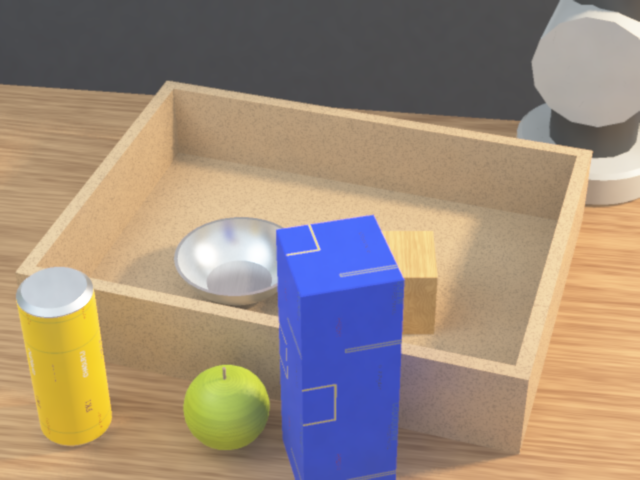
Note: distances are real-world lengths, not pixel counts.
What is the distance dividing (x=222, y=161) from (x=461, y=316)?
12.17 inches

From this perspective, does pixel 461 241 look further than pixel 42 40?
No

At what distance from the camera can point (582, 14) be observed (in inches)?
44.01

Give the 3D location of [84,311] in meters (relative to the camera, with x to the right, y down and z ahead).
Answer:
(-0.162, 0.049, 0.906)

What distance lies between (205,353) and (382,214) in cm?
26.2

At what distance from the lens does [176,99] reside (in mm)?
1239

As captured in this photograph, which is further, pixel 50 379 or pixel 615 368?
pixel 615 368

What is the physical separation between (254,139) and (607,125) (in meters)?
0.324

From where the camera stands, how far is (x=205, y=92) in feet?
4.026

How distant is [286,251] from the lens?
841 mm

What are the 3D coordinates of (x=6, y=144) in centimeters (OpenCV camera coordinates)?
(-30.8, -9.4, 129.5)

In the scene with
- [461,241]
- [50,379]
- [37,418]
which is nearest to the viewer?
[50,379]

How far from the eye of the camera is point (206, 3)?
1563 millimetres

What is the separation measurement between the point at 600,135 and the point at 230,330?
1.365 ft

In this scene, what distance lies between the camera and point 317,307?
0.815 metres

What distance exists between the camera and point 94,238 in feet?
3.682

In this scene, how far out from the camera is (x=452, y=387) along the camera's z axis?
948 mm
